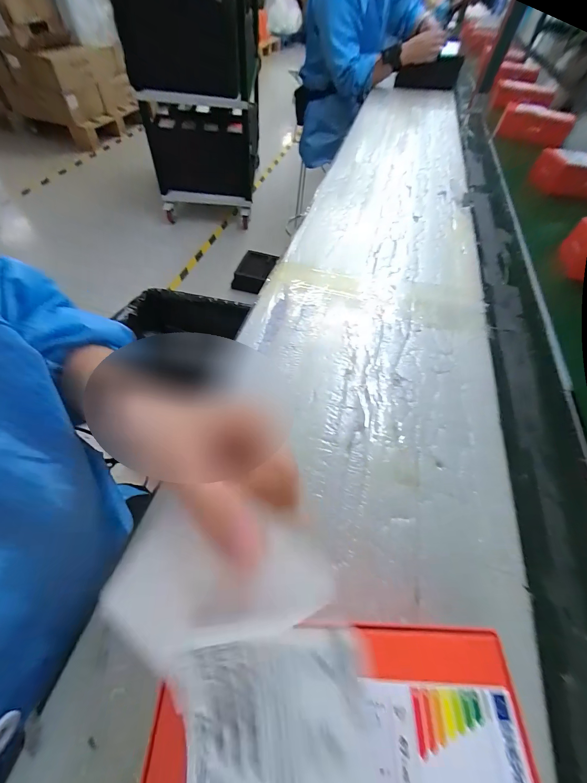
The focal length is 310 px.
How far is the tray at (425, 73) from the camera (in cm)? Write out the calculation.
Edges: (397, 72), (459, 72)
True span: about 21.3 cm
Span in the image = 459 - 397 = 62 px
Depth = focal length * true span / span in the image = 310 * 21.3 / 62 = 106.5 cm
